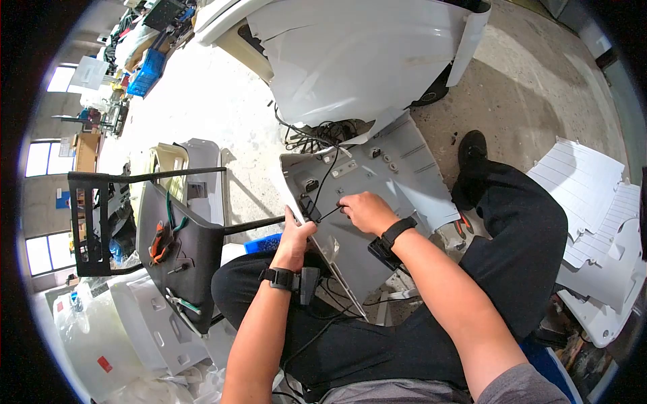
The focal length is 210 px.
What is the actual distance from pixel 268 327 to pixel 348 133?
0.654 m

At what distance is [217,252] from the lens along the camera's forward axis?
1.372 ft

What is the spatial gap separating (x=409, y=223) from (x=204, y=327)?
614 mm

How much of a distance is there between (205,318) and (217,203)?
63.2cm

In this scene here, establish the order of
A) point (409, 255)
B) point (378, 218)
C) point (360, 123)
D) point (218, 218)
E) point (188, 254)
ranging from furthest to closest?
point (218, 218) → point (360, 123) → point (188, 254) → point (378, 218) → point (409, 255)

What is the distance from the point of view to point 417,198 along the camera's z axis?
0.672 metres

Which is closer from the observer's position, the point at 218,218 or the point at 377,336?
the point at 377,336

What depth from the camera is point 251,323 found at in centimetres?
27.9

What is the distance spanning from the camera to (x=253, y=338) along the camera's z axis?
26.2cm

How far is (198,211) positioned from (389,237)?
37.88 inches

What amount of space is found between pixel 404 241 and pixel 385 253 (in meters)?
0.053

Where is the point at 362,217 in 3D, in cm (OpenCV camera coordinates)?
(4.4, 0.9, 37.8)

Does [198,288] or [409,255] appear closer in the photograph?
[409,255]

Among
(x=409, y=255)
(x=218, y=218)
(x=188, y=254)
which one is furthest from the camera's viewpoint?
(x=218, y=218)

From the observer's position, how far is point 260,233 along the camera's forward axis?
87.5cm

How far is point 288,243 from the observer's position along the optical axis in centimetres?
35.4

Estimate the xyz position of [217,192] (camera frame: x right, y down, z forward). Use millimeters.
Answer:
(-606, -104, 912)

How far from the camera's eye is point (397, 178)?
0.680 metres

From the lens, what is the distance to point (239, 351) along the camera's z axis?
0.244 metres

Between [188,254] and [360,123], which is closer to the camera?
[188,254]

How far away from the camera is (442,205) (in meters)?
0.642

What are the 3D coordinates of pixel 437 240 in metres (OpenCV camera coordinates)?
(0.350, 0.097, 0.678)

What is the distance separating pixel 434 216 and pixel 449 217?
0.055m
